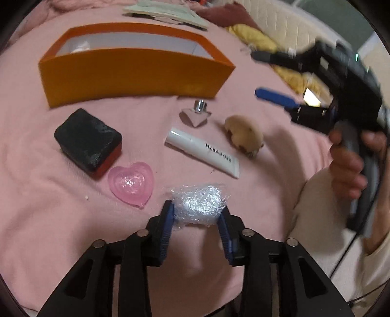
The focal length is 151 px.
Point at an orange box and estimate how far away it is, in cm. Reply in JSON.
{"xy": [136, 73], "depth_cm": 13.0}
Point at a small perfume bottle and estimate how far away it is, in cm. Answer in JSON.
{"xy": [196, 114], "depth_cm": 16.4}
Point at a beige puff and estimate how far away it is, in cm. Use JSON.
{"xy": [243, 134], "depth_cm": 17.4}
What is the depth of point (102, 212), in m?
0.098
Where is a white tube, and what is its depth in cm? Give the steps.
Location: (202, 151)
Endpoints: (200, 161), (209, 143)
Size in the image = sqrt((209 - 200)^2 + (161 - 143)^2) = 20 px
True size: about 2.0 cm
Depth = focal length * true size / size in the image = 151 * 2.0 / 20 = 15.1 cm
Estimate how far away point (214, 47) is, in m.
0.193
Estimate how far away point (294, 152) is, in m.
0.259
